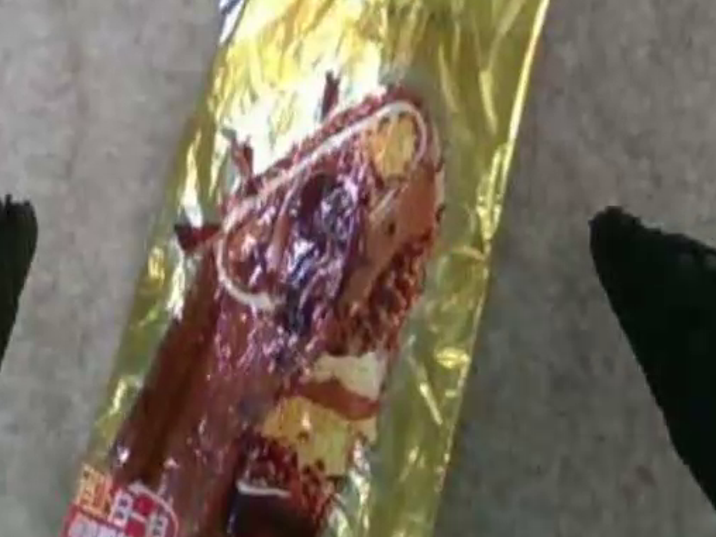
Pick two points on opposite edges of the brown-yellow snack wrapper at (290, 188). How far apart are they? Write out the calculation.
Physical size ≈ 6.5 cm
Edges: (177, 161), (492, 238)
Size in the image = sqrt((492 - 177)^2 + (238 - 161)^2) = 324 px
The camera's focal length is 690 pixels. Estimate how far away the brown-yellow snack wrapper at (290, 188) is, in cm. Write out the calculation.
Depth = focal length * physical size / size in the image = 690 * 6.5 / 324 = 13.8 cm
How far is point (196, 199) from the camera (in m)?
0.14
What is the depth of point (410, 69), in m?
0.12
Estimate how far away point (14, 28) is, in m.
0.17
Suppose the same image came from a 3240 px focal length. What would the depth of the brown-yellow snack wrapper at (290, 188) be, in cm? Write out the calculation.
Depth = focal length * physical size / size in the image = 3240 * 6.5 / 324 = 65.0 cm
